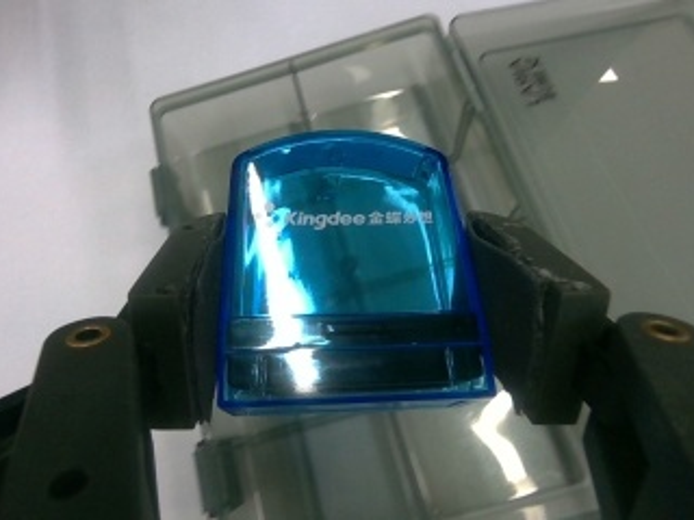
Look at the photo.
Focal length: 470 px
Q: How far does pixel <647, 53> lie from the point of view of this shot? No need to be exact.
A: 233mm.
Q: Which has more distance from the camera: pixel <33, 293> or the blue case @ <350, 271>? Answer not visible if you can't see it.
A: Pixel <33, 293>.
